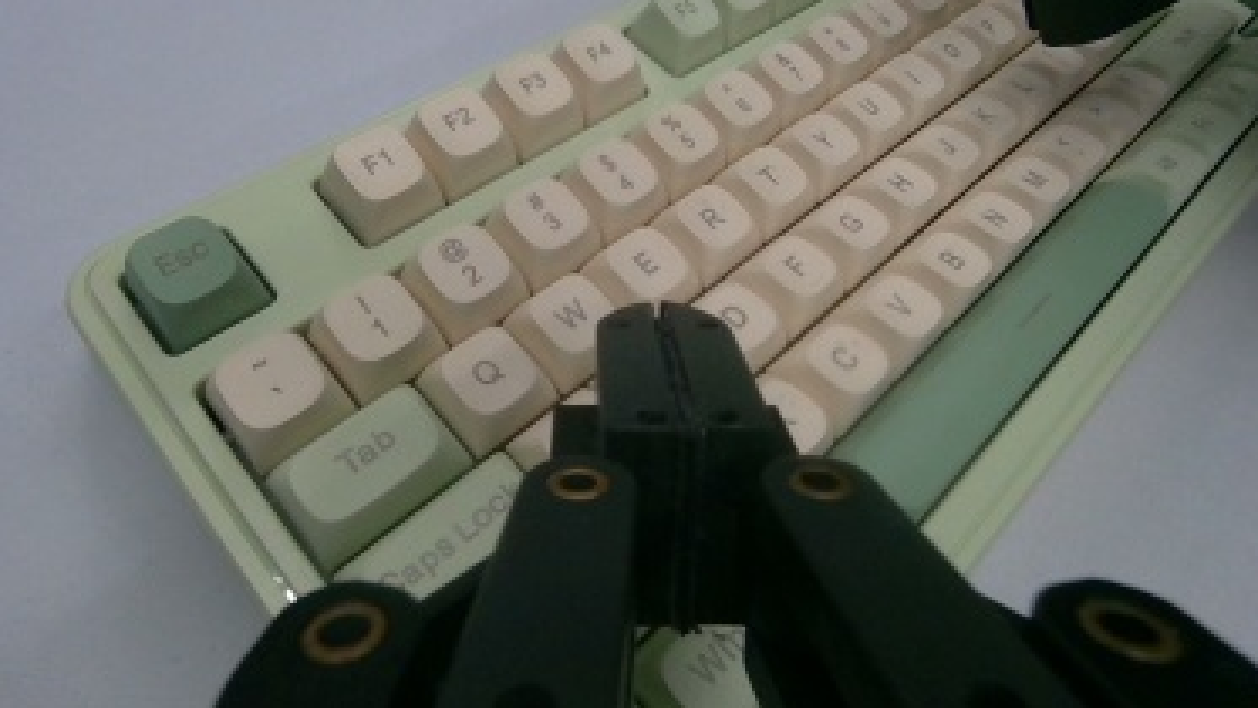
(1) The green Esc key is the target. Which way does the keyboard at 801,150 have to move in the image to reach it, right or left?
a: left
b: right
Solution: a
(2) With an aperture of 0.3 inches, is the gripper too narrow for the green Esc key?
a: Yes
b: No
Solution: a
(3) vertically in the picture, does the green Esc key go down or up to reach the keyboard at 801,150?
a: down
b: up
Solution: b
